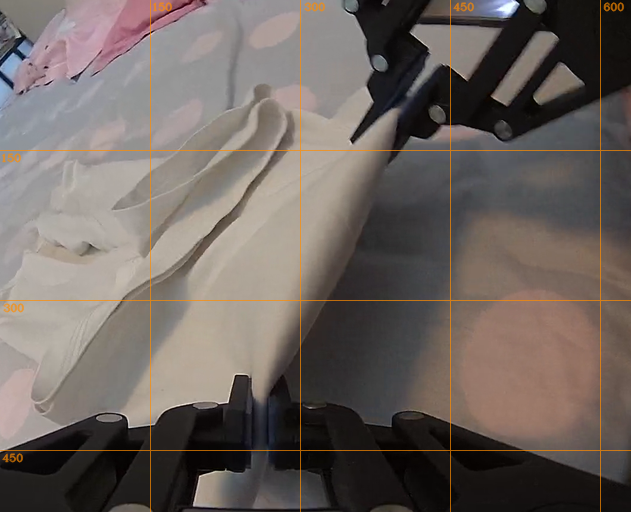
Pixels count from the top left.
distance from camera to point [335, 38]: 408 millimetres
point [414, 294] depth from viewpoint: 230 millimetres
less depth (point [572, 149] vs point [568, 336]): point [568, 336]
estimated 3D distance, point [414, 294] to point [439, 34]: 249 millimetres
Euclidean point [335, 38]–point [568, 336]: 351 millimetres
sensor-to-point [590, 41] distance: 108 millimetres
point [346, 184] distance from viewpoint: 166 millimetres
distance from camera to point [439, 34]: 345 millimetres
